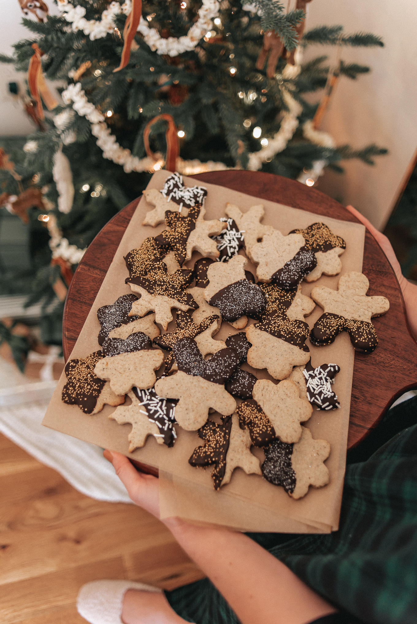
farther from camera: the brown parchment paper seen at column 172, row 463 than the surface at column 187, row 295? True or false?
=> False
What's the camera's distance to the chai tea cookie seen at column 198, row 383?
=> 18.9 inches
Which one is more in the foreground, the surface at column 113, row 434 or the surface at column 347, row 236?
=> The surface at column 113, row 434
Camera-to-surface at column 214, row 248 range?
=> 22.0 inches
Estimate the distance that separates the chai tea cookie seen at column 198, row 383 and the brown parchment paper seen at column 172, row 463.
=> 3.4 inches
